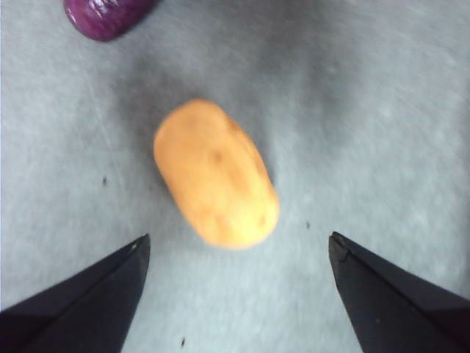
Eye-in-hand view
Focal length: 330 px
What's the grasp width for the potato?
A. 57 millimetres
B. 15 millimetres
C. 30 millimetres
A

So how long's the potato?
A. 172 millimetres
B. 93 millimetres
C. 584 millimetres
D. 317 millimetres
B

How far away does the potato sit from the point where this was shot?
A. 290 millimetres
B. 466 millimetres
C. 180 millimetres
C

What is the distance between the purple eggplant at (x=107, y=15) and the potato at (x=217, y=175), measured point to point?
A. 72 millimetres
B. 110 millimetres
B

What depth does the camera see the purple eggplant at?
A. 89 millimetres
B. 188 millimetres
B

